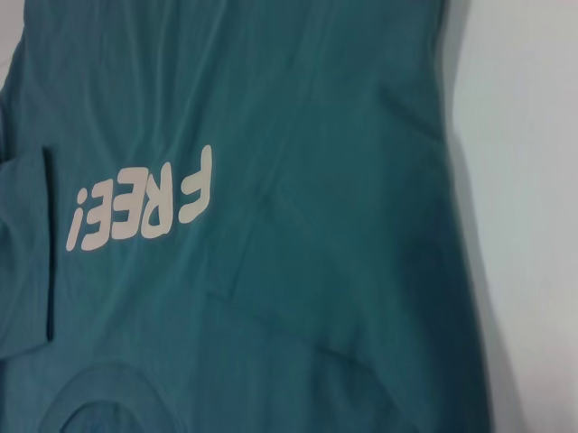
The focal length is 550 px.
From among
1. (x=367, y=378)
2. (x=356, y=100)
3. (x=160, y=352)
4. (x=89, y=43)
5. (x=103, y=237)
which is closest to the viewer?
(x=367, y=378)

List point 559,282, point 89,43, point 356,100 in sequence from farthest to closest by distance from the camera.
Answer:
1. point 89,43
2. point 356,100
3. point 559,282

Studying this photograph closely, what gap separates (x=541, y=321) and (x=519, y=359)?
1.7cm

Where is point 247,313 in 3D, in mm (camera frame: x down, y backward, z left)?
(51, -296, 25)

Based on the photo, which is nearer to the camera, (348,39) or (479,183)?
(479,183)

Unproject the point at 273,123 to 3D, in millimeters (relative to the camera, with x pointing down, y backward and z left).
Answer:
(-57, -320, 12)

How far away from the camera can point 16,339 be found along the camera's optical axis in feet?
1.49

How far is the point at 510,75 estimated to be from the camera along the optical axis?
9.38 inches

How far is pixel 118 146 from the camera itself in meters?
0.43

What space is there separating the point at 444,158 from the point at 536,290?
7.0 cm

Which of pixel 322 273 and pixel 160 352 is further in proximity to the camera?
pixel 160 352

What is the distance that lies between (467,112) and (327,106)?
76mm

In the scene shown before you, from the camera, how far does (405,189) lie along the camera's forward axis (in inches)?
9.90

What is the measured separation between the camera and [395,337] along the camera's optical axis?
236 mm

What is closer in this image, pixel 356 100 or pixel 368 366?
pixel 368 366

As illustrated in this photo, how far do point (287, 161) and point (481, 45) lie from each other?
11.4cm

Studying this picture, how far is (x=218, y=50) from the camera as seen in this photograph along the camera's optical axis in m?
0.38

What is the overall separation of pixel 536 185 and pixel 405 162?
5.7cm

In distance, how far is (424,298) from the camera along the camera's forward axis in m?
0.23

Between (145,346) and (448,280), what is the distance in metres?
0.20

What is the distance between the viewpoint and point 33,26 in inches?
23.94

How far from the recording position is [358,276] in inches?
10.03

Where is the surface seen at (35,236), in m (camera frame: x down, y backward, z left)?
(0.015, -0.476, 0.223)
